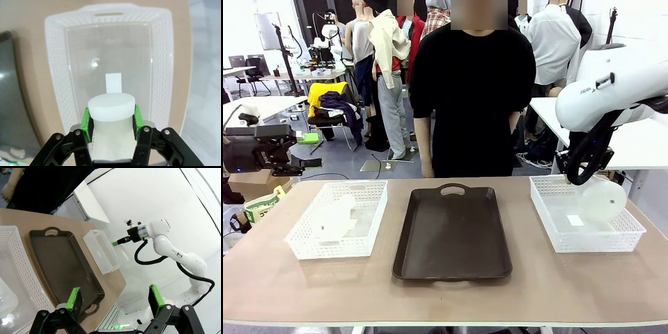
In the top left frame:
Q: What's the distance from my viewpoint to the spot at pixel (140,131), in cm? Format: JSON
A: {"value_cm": 10.9}
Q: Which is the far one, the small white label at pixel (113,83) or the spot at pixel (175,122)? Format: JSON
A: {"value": "spot at pixel (175,122)"}
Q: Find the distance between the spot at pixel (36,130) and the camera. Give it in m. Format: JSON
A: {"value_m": 0.312}
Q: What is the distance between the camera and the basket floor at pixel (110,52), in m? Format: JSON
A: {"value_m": 0.265}
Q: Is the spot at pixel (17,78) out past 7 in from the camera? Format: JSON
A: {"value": true}
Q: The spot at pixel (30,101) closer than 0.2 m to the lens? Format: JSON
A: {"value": false}
